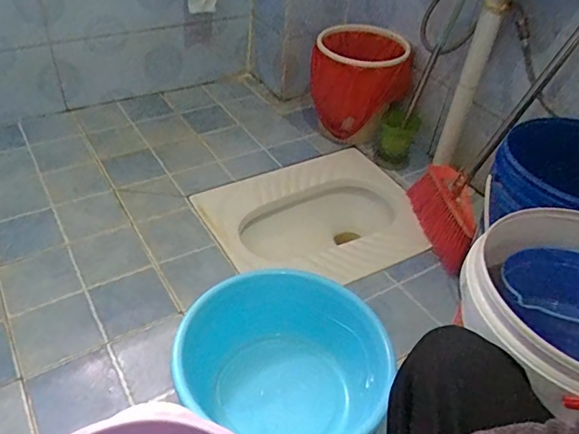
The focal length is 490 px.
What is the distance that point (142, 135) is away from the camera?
1.408 metres

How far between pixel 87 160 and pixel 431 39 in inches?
37.12

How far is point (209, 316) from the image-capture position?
2.802 ft

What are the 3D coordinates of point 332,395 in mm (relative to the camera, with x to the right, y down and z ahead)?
(74, 309, 847)

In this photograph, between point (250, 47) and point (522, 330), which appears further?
point (250, 47)

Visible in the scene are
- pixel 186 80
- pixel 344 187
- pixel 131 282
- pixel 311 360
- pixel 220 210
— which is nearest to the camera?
pixel 311 360

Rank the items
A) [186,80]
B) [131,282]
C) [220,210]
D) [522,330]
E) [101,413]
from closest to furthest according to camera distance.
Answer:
1. [522,330]
2. [101,413]
3. [131,282]
4. [220,210]
5. [186,80]

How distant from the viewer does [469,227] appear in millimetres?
1071

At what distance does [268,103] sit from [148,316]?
33.44 inches

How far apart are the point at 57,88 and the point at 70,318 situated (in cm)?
79.0

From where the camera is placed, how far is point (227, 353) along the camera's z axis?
851 millimetres

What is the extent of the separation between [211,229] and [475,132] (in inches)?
26.86

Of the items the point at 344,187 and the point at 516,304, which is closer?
the point at 516,304

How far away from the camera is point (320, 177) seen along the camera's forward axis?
1.399m

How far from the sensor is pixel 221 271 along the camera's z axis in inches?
42.92

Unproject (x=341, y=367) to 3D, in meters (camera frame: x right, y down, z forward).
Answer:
(0.092, 0.268, 0.871)

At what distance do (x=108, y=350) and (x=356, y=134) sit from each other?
36.68 inches

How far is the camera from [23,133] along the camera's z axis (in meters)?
1.351

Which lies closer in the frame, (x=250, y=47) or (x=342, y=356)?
(x=342, y=356)

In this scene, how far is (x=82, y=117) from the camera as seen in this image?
4.716ft

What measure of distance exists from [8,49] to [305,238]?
0.937 metres

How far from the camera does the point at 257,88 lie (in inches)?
63.89

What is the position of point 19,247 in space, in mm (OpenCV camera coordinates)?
(-588, 67, 1059)
